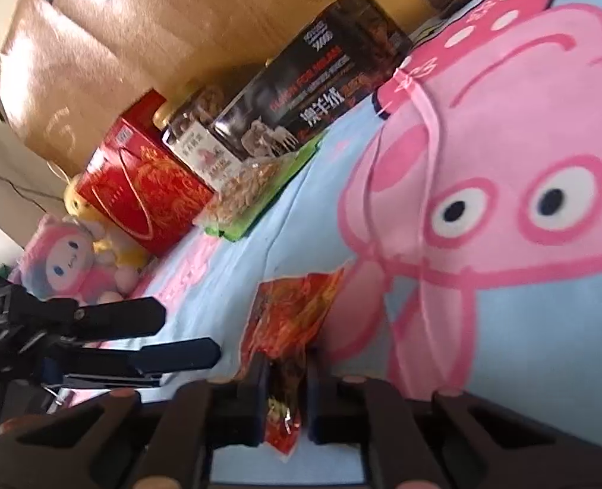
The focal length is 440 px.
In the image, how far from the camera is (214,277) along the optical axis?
0.347 m

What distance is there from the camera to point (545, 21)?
0.186 metres

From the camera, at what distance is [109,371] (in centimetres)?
24.9

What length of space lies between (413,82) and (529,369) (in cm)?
23.4

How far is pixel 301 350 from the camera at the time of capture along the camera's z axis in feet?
0.458

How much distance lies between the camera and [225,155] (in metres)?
0.550

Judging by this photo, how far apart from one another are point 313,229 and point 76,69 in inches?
25.74

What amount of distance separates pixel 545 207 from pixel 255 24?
545 millimetres

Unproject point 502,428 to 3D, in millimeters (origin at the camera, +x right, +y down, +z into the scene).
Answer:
(38, 34, 71)

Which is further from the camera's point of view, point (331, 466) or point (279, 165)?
point (279, 165)

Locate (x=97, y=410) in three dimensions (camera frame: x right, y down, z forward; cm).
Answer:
(-4.1, 3.3, 7.7)

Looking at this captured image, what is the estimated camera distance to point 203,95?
1.789 ft

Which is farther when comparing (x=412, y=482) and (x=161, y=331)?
(x=161, y=331)

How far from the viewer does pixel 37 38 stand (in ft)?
2.085

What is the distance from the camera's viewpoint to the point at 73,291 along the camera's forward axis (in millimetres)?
640

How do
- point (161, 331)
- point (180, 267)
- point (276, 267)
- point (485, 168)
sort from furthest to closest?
point (180, 267)
point (161, 331)
point (276, 267)
point (485, 168)

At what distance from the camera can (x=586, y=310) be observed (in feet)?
0.295

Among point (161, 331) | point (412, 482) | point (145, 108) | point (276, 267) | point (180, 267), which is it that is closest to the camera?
point (412, 482)

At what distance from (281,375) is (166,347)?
0.430 feet

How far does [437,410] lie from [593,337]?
0.137ft

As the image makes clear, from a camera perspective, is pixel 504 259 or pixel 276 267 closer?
pixel 504 259

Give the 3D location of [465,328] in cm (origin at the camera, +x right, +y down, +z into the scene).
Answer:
(4.7, 2.4, 12.0)

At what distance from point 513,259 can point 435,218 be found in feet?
0.153
